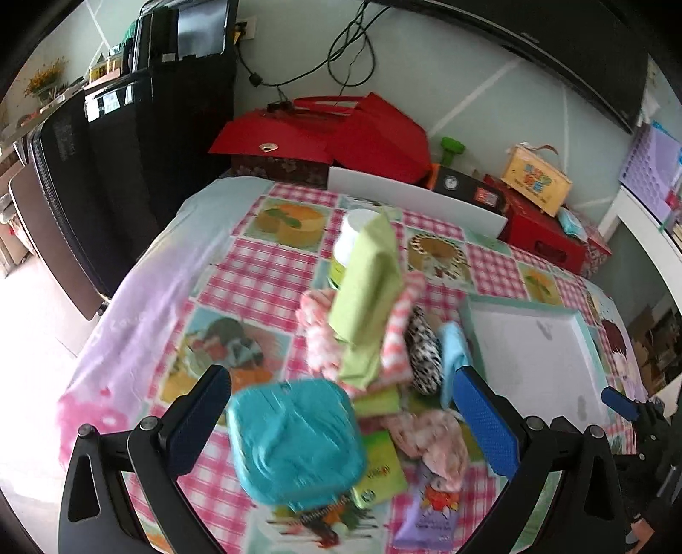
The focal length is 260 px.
For this image, determine the depth of the point at (298, 484).
A: 242 mm B: 124 mm
B
Please tell me whether the point at (175, 133) or the point at (485, 481) is farther from the camera.
A: the point at (485, 481) B: the point at (175, 133)
B
Okay, the point at (383, 263) versus the point at (274, 263): which one's closer to the camera?
A: the point at (383, 263) B: the point at (274, 263)
A
If you stretched a string from the point at (274, 263) straight to the point at (480, 145), how long would it be?
A: 712 mm B: 450 mm
A
How far away from the viewer does the point at (480, 145) sit?
A: 620 mm B: 1285 mm C: 299 mm
A
What is the true 3D distance from the point at (298, 484) to the point at (485, 481)?
A: 941 mm B: 341 mm C: 206 mm D: 567 mm
C
Depth to the point at (327, 230), please.
A: 582 mm B: 410 mm
B
